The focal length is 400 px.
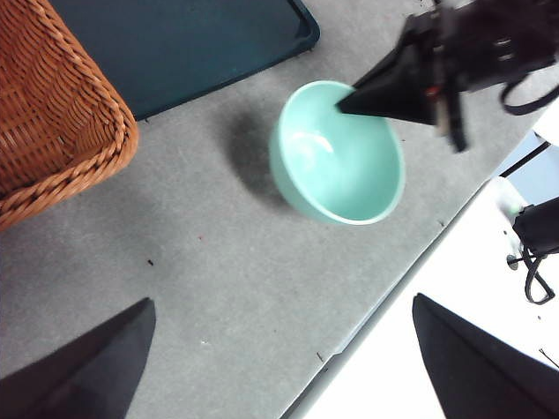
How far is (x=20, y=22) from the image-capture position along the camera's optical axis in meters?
0.273

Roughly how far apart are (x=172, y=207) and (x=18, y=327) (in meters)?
0.129

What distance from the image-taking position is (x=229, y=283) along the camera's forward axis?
0.325m

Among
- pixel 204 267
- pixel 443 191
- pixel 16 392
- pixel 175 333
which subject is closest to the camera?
pixel 16 392

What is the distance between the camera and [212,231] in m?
0.334

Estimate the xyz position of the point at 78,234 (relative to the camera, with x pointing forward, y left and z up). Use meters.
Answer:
(0.290, 0.143, -0.018)

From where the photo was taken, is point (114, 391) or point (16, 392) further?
point (114, 391)

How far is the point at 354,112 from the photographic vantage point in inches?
13.93

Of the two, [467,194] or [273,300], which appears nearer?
[273,300]

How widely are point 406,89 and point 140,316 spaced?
27.4 cm

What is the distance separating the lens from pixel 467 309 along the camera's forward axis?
16.75 inches

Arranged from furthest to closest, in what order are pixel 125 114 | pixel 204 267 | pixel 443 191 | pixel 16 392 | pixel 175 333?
pixel 443 191 → pixel 204 267 → pixel 175 333 → pixel 125 114 → pixel 16 392

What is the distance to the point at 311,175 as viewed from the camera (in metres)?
0.378

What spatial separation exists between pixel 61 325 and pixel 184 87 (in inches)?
8.59

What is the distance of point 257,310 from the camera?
12.90 inches

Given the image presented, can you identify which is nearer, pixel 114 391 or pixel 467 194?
pixel 114 391

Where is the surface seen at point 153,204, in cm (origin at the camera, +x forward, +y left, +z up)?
(32.0, 10.0, 0.4)

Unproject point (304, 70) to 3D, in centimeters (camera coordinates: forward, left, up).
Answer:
(44.2, -2.8, 15.4)

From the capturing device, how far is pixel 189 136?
1.161 feet

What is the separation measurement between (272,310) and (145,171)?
154 millimetres

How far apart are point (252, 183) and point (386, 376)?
211 mm

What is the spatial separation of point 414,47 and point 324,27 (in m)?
0.206

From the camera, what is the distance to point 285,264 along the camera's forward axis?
352 millimetres
